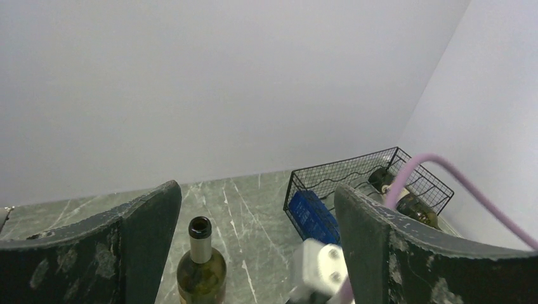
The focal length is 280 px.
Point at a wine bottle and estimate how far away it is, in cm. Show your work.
Location: (202, 263)
Edge pixels: (180, 260), (224, 260)
Apparent size = 224 − 180 = 44 px
Real size ≈ 6.4 cm
Depth = focal length × real size ÷ apparent size = 280 × 6.4 ÷ 44 = 40.7 cm
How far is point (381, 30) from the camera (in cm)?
69.8
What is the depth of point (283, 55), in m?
0.655
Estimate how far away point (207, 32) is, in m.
0.570
